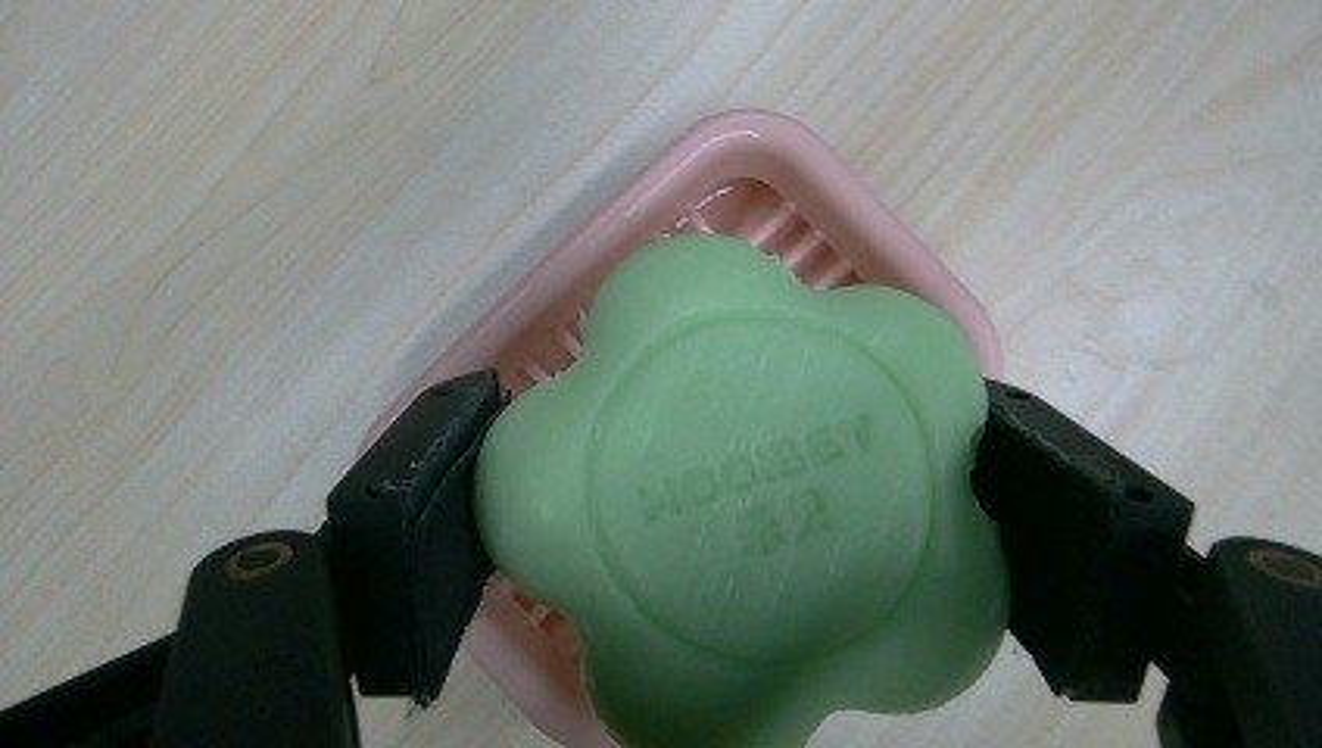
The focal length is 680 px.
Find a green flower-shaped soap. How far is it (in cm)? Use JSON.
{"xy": [728, 506], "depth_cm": 7.4}
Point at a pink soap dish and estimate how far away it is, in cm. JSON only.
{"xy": [749, 179], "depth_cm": 15.2}
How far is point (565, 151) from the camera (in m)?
0.168
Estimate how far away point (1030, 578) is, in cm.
7.8
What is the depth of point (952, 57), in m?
0.171
